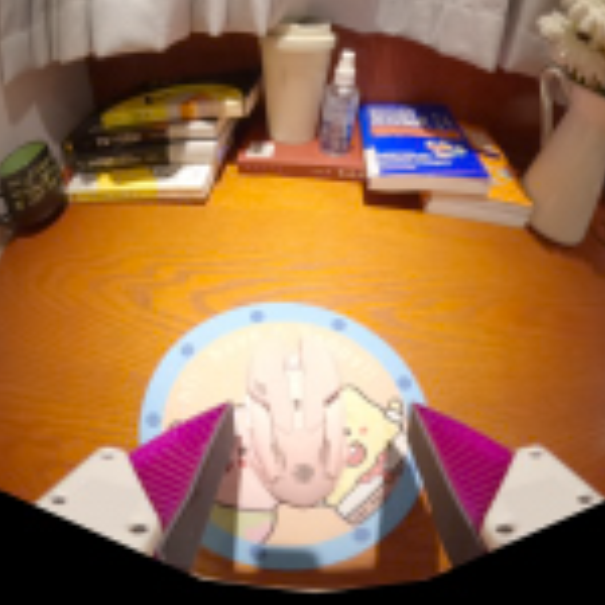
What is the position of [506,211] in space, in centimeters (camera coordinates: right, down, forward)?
(25.5, -10.9, 37.8)

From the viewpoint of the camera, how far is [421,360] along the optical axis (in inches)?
11.21

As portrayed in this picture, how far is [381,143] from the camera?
401mm

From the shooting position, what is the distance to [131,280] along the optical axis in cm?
32.3

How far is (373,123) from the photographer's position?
43.7cm

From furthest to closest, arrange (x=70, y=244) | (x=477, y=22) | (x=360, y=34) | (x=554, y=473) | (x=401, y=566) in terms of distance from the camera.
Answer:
(x=360, y=34), (x=70, y=244), (x=477, y=22), (x=401, y=566), (x=554, y=473)

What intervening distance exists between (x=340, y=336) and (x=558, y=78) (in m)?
0.454

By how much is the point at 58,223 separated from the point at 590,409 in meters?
0.650

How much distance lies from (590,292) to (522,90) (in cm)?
35.3

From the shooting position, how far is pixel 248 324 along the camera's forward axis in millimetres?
299

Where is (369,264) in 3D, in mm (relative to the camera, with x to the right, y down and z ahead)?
(66, -38, 347)

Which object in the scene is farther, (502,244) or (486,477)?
(502,244)

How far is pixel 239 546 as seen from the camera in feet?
0.636

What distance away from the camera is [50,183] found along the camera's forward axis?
1.097ft

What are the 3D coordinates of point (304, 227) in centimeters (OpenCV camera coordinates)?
(0.2, -8.0, 37.4)

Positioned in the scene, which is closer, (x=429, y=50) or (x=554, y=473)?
(x=554, y=473)

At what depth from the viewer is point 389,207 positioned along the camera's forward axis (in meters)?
0.400

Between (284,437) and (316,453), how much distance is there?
0.072 ft

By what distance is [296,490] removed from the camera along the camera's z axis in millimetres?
200

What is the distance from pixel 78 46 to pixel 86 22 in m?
0.028

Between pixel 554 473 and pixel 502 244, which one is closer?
pixel 554 473

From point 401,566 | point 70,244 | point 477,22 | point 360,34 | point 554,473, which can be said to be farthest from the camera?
point 360,34

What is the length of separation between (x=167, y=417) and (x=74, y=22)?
384 mm
